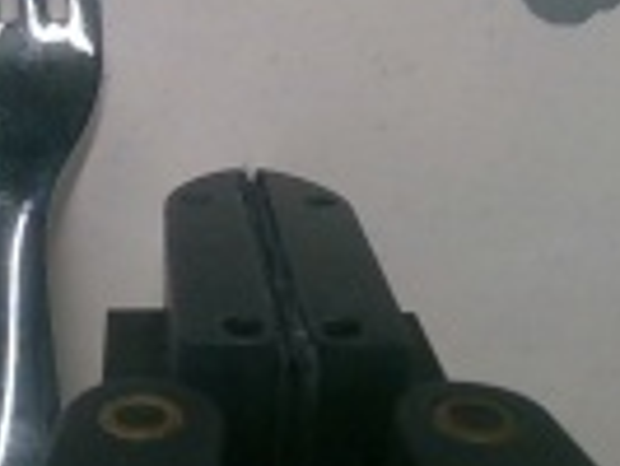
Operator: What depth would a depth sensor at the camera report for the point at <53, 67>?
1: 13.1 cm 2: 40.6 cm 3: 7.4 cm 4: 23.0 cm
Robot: 1
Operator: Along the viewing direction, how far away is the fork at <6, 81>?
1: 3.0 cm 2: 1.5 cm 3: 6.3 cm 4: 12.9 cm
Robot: 4
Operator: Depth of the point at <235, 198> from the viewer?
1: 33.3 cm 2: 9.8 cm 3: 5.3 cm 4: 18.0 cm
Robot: 2
